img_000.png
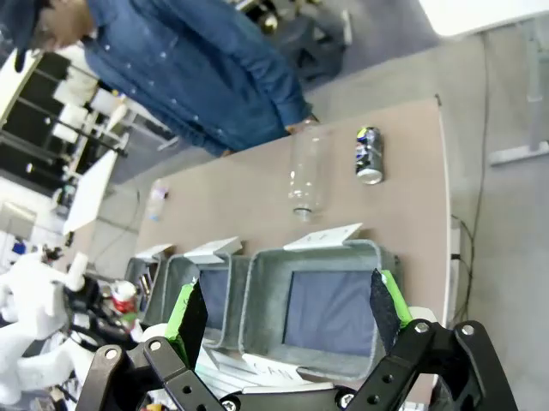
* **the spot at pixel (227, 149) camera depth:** 1069 millimetres
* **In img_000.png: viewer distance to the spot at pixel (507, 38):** 1239 millimetres
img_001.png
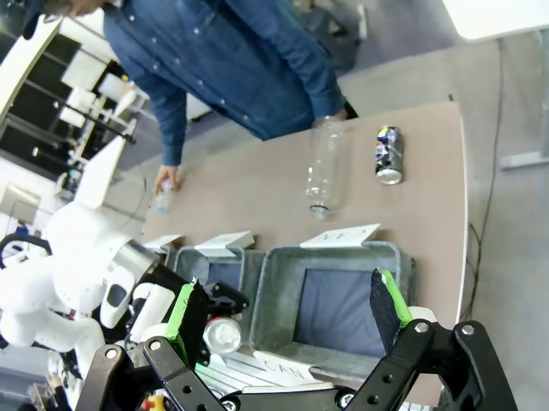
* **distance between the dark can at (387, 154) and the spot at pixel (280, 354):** 455 millimetres
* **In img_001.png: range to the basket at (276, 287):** 645 millimetres
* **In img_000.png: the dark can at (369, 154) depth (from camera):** 603 millimetres
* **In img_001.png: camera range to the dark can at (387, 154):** 589 millimetres
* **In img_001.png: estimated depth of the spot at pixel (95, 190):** 2110 millimetres
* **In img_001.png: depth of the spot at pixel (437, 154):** 561 millimetres
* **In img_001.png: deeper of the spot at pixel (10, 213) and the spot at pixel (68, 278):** The spot at pixel (10, 213)
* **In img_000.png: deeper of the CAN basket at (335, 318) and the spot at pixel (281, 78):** The spot at pixel (281, 78)
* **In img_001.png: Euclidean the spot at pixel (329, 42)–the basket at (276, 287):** 1845 millimetres
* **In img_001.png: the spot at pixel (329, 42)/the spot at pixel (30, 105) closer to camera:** The spot at pixel (329, 42)
